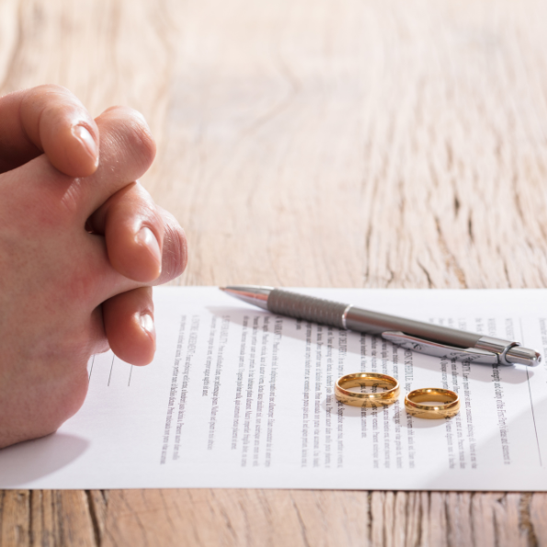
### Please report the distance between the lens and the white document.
455 mm

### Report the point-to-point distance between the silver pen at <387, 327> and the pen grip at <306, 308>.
36 mm

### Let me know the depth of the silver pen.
513 mm

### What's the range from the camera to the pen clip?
502 mm

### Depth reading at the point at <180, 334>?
520 mm

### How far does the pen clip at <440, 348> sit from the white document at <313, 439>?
74 mm

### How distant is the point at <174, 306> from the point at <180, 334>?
23 mm

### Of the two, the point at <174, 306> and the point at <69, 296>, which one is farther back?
The point at <174, 306>

